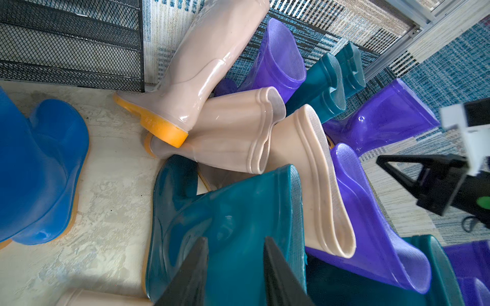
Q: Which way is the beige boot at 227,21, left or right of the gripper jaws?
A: Should be left.
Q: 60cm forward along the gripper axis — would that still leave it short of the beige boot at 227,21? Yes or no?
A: no
